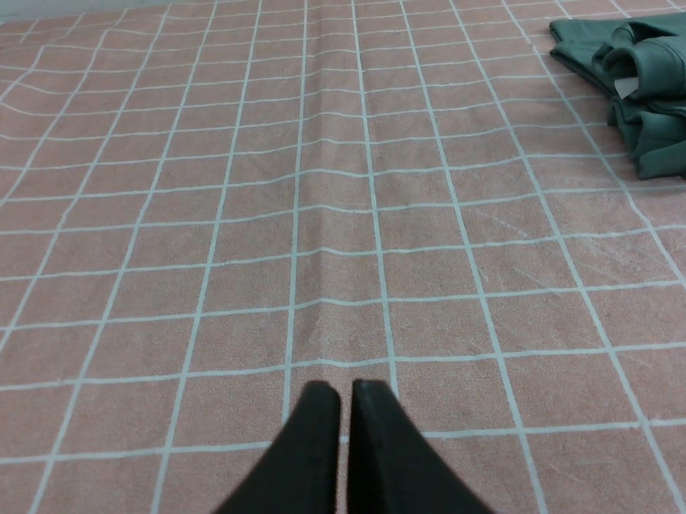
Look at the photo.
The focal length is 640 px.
* **nearest to cam (pixel (x=44, y=340)|pixel (x=264, y=40)):** pixel (x=44, y=340)
* **pixel (x=587, y=160) observed depth:** 404 mm
* **far object pixel (x=426, y=471) vs pixel (x=360, y=318):** pixel (x=360, y=318)
* **sensor-to-pixel (x=185, y=171) distance:** 430 mm
* **pixel (x=334, y=333) camera distance:** 306 mm
